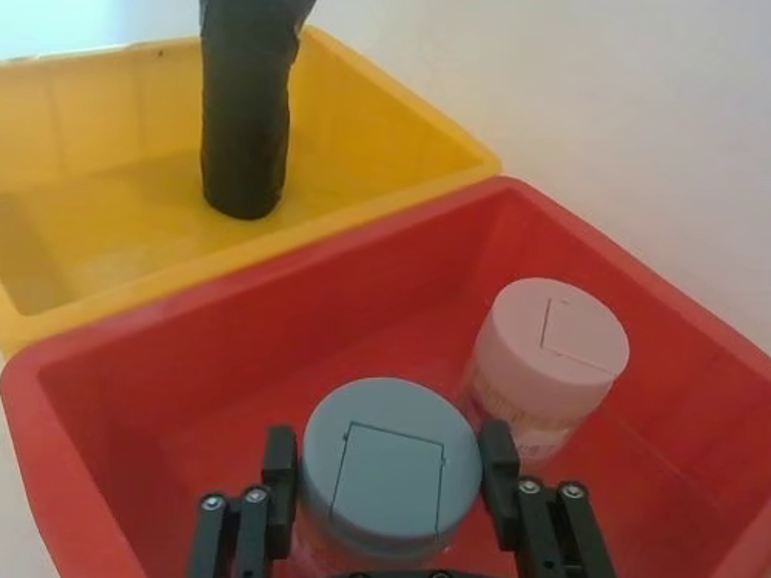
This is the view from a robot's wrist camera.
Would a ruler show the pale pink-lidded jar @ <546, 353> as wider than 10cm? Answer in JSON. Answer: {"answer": false}
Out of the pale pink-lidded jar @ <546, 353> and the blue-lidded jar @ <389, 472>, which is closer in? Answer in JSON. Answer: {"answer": "blue-lidded jar"}
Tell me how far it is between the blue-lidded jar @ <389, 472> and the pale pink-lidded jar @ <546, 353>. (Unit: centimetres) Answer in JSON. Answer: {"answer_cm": 7.0}
